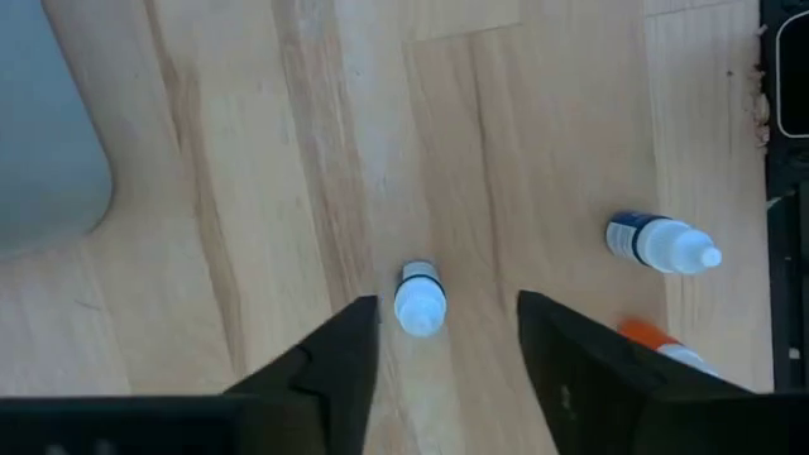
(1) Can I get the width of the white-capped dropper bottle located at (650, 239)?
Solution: 1.6 centimeters.
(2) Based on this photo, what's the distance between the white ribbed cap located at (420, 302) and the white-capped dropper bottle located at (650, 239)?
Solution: 7.9 centimeters.
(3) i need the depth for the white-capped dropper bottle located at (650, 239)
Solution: 13.3 centimeters.
